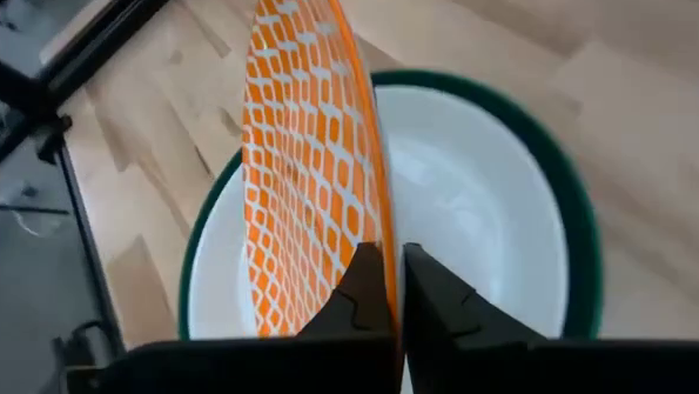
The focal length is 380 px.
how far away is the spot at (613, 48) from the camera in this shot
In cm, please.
Close to 24cm.
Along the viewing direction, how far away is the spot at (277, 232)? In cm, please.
Looks like 18cm.
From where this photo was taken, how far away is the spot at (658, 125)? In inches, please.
Maybe 8in.
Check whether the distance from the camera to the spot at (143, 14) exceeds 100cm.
no
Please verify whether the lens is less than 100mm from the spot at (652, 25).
no
